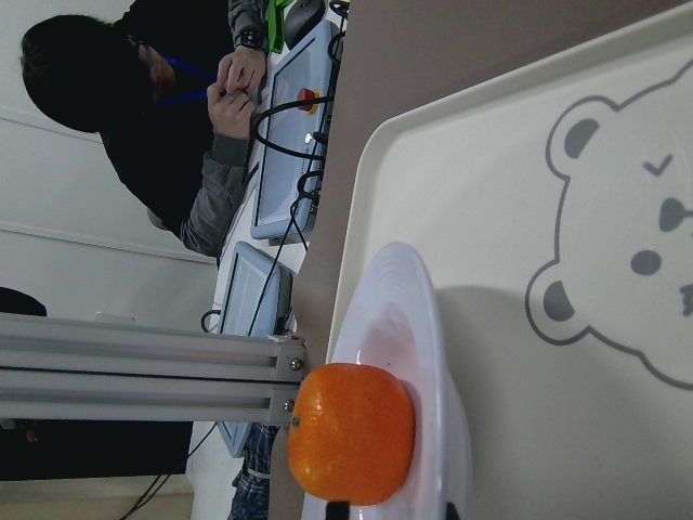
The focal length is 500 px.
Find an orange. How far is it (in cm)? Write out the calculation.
Position in the image: (352, 421)
Opposite edges: (342, 500), (361, 365)
Size in the image = √((361 − 342)² + (500 − 365)²) = 136 px
Physical size ≈ 5.1 cm
Depth = focal length × physical size / size in the image = 500 × 5.1 / 136 = 18.8 cm
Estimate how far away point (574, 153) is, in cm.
21.2
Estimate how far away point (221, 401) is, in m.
0.374
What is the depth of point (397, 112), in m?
0.346
